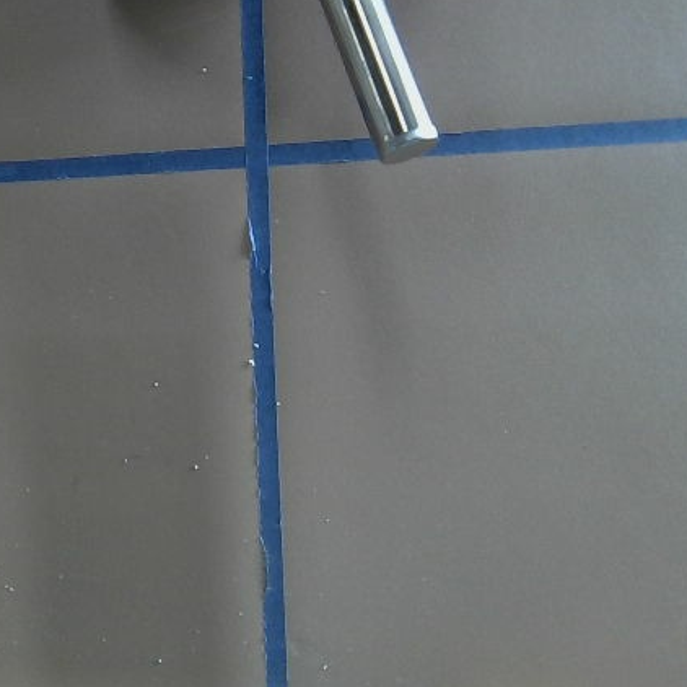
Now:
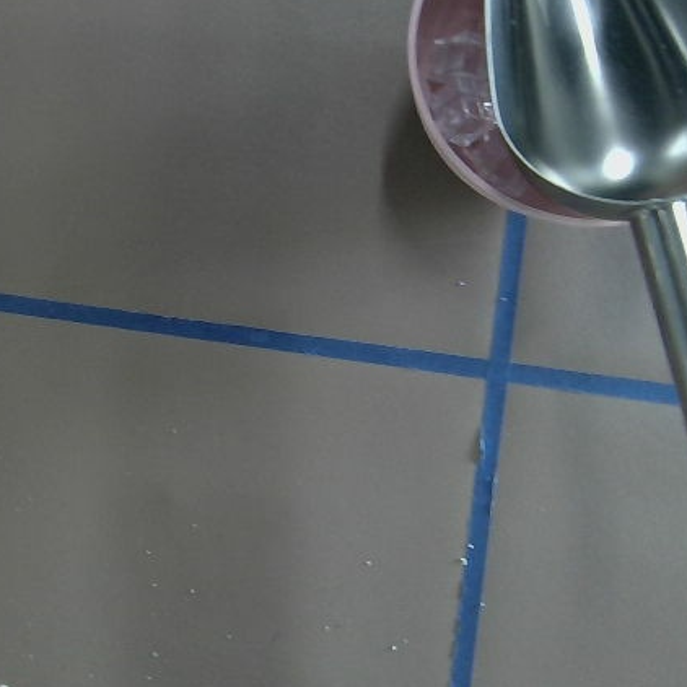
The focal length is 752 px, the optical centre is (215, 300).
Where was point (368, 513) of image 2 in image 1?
[149, 333]
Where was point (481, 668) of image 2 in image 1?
[289, 471]
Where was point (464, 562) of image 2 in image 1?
[253, 363]
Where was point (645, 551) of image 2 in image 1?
[436, 315]
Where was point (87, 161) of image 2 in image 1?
out of view
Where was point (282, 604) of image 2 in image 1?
[78, 446]
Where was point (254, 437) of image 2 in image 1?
[20, 277]
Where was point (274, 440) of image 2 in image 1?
[40, 276]
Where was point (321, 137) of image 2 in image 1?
out of view
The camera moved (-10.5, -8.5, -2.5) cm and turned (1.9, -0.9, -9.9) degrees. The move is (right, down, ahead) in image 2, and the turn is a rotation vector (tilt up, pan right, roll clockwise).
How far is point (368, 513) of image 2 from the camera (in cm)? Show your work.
Match in image 1: (149, 333)
Lens distortion: small
With the camera's turn undone = (149, 333) rotated by (-1.9, 0.9, 9.9) degrees = (154, 347)
Parallax in x = 154 − 368 = -214 px
Pixels from centre = 154 − 215 = -61 px
Depth = (focal length × move right − pixels from centre × move ahead) ÷ parallax = (752 × (-10.5) − (-61) × (-2.5)) ÷ (-214) = (-7896 − 152.5) ÷ (-214) = -8048.5 ÷ (-214) = 37.6 cm
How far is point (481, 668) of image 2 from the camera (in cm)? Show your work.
Match in image 1: (289, 471)
Lens distortion: small
With the camera's turn undone = (289, 471) rotated by (-1.9, 0.9, 9.9) degrees = (269, 509)
Parallax in x = 269 − 481 = -212 px
Pixels from centre = 269 − 215 = 54 px
Depth = (focal length × move right − pixels from centre × move ahead) ÷ parallax = (752 × (-10.5) − 54 × (-2.5)) ÷ (-212) = (-7896 − (-135)) ÷ (-212) = -7761 ÷ (-212) = 36.6 cm
